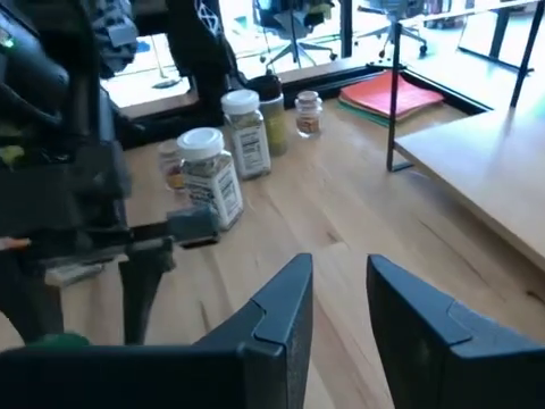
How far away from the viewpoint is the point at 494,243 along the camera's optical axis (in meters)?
0.354

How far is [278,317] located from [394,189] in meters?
0.408

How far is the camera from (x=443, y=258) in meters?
0.349

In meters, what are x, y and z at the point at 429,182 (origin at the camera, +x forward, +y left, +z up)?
(0.446, -0.198, 0.028)

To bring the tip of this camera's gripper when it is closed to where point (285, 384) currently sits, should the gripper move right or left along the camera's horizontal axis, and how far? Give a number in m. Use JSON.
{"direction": "left", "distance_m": 0.019}

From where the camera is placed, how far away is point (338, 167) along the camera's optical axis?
0.495 meters

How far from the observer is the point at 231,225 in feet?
1.386

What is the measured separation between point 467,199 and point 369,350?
17.9cm

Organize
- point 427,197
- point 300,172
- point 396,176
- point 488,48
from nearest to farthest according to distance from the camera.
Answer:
point 427,197 → point 396,176 → point 300,172 → point 488,48

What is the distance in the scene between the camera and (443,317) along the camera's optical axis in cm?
6.4

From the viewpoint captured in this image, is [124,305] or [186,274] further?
[186,274]

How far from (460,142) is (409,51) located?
10.361ft

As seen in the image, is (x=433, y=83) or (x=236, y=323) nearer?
(x=236, y=323)

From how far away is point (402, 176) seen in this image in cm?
46.1

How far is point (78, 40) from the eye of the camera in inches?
9.64

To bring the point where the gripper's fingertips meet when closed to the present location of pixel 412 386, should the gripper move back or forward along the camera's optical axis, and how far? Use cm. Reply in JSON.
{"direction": "back", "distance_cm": 3.8}

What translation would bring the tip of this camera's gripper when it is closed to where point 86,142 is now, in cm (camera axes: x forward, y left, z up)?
(13.8, 13.8, 5.9)

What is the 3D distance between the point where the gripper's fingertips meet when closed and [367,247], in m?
0.280

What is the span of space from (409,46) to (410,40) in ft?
0.403

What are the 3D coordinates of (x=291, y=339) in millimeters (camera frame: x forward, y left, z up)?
(62, -3, -23)

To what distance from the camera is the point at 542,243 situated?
29.0 centimetres

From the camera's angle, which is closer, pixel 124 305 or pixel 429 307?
pixel 429 307

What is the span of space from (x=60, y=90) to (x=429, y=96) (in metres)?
0.558

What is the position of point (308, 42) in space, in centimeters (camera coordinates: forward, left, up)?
(310.4, -31.0, 137.0)

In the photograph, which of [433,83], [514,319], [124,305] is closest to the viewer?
[124,305]

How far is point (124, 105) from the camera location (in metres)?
0.716

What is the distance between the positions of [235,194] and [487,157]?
288 mm
